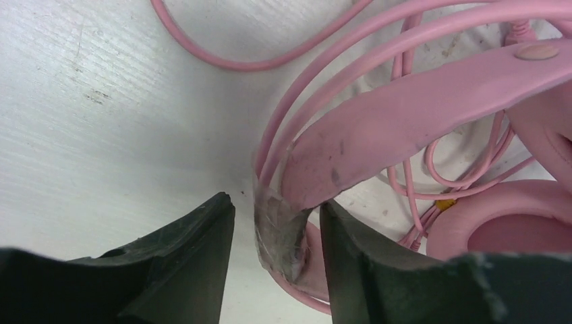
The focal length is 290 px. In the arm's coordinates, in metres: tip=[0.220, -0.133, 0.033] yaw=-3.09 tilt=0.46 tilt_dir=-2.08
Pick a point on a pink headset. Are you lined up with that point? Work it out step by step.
Pink headset: pixel (511, 81)
Where the gripper would land: (274, 198)
Gap right in the picture: about 0.059 m
Gap up in the picture: about 0.068 m
Picture right, in the arm's axes = (cos(yaw), sin(yaw)) = (cos(-3.09), sin(-3.09)) = (-0.999, -0.052)
Picture up, in the arm's axes = (-sin(yaw), cos(yaw)) = (0.052, -0.999)
Move = gap right * picture right + gap up * picture up = 0.059 * (-0.999, -0.052) + 0.068 * (0.052, -0.999) = (-0.055, -0.071) m
Goal = tip + move = (0.220, -0.133) + (-0.055, -0.071) = (0.165, -0.204) m
Distance to move = sqrt((-0.055)^2 + (-0.071)^2) = 0.090 m
Lined up (within 0.02 m)? 0.090 >= 0.02, so no
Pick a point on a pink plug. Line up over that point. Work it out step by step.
Pink plug: pixel (521, 34)
Where the gripper would land: (274, 198)
Gap right in the picture: about 0.141 m
Gap up in the picture: about 0.074 m
Picture right, in the arm's axes = (cos(yaw), sin(yaw)) = (cos(-3.09), sin(-3.09)) = (-0.999, -0.052)
Picture up, in the arm's axes = (-sin(yaw), cos(yaw)) = (0.052, -0.999)
Move = gap right * picture right + gap up * picture up = 0.141 * (-0.999, -0.052) + 0.074 * (0.052, -0.999) = (-0.137, -0.081) m
Goal = tip + move = (0.220, -0.133) + (-0.137, -0.081) = (0.083, -0.214) m
Distance to move = sqrt((-0.137)^2 + (-0.081)^2) = 0.159 m
Lined up before the move (within 0.02 m)? 0.159 >= 0.02, so no
